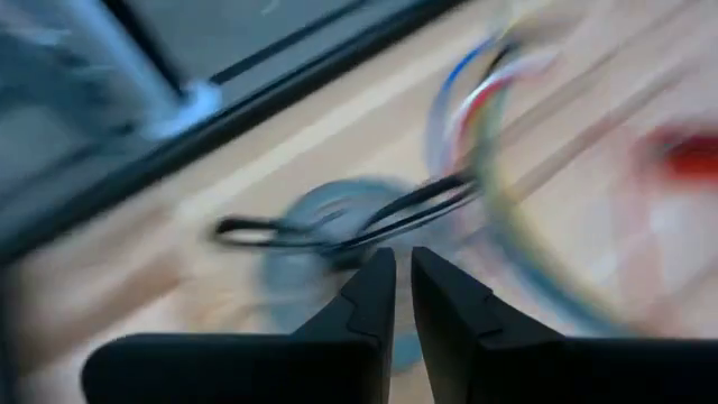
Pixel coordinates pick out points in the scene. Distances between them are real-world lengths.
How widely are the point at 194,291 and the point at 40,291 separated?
12.6 cm

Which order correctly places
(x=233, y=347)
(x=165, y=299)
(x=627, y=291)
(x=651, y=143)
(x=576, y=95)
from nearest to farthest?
(x=233, y=347) → (x=627, y=291) → (x=165, y=299) → (x=651, y=143) → (x=576, y=95)

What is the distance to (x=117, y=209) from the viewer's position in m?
0.310

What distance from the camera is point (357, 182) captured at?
301 mm

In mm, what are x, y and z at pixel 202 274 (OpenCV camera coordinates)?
(-122, 52, 276)

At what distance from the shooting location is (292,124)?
34.0 centimetres

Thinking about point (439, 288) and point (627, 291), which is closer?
point (439, 288)

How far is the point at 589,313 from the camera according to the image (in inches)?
9.36

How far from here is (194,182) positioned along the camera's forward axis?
31.7 cm

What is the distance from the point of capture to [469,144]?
1.018ft

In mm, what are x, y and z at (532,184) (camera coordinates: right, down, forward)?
(135, -17, 288)

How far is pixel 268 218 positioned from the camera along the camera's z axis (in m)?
0.294

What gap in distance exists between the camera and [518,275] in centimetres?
25.4

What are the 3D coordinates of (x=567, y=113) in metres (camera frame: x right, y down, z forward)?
(0.181, -0.081, 0.319)

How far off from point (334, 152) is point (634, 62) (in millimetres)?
297

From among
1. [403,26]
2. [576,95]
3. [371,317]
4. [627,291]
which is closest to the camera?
[371,317]

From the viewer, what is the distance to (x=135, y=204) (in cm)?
31.1

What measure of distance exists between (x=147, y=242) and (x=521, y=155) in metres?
0.315

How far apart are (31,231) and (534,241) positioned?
39.6 centimetres

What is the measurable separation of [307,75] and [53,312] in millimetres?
284

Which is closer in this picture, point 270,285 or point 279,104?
point 270,285

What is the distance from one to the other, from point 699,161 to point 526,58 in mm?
167

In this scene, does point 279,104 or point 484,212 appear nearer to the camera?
point 484,212
